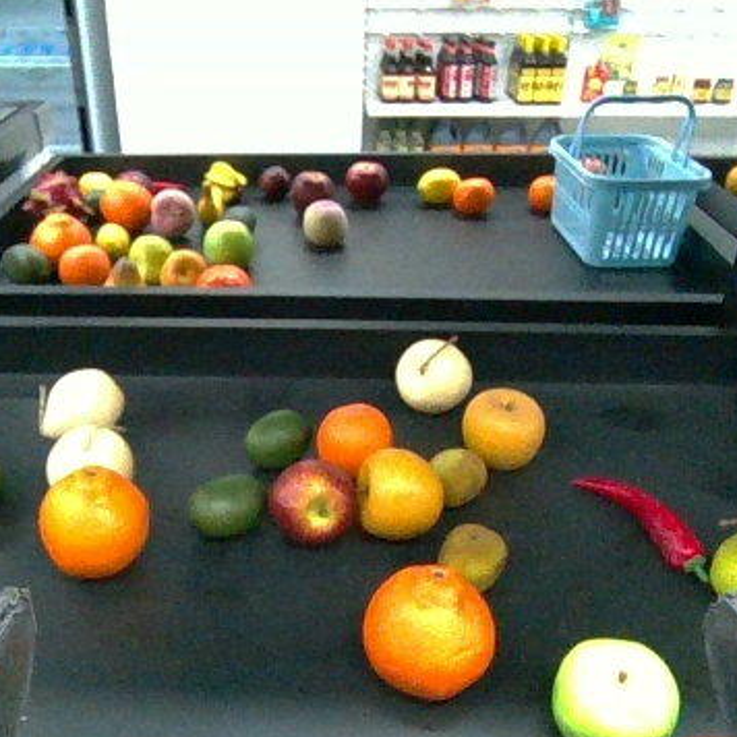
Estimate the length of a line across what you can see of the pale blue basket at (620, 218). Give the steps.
Real span ≈ 24.2 cm
Edges: (557, 182), (709, 182)
Span in the image = 709 − 557 = 152 px
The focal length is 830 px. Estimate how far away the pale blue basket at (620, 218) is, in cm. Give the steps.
Distance = focal length × real span ÷ span in the image = 830 × 24.2 ÷ 152 = 132.1 cm
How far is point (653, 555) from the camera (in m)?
0.74
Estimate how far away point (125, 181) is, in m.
1.54
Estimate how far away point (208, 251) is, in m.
1.34
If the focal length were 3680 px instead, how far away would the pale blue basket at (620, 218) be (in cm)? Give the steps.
Distance = focal length × real span ÷ span in the image = 3680 × 24.2 ÷ 152 = 585.9 cm
